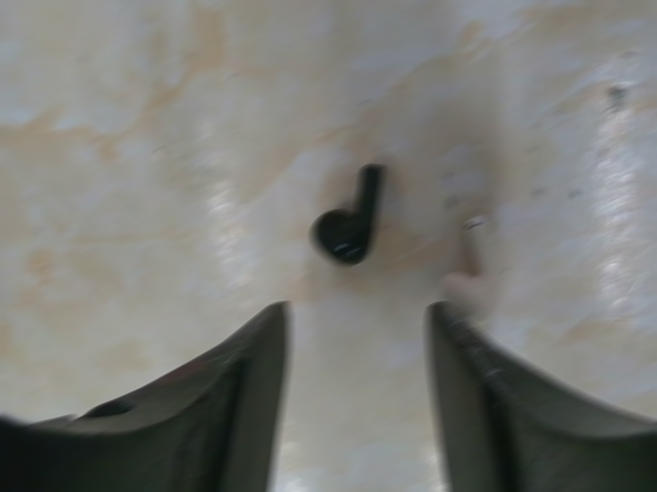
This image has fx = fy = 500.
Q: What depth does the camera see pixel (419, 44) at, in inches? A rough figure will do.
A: I'd estimate 5 inches.
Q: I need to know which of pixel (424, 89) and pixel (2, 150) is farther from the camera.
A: Pixel (2, 150) lies farther out.
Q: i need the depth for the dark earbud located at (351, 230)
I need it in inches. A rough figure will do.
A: 6 inches or so.
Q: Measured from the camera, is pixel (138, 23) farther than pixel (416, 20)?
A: Yes.
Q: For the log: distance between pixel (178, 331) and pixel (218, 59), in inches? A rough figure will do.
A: Approximately 4 inches.
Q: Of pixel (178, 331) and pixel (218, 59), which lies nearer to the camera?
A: Pixel (218, 59) sits closer.
